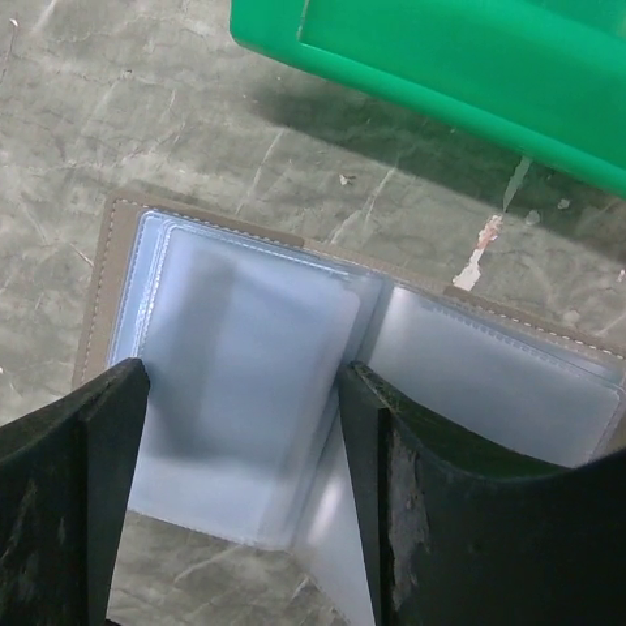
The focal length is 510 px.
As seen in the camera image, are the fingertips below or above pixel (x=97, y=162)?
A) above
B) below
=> B
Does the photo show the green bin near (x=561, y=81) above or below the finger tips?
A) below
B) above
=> B
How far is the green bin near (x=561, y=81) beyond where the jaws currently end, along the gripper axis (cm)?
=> 1.4 cm
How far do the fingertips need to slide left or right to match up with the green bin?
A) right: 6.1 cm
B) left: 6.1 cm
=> A
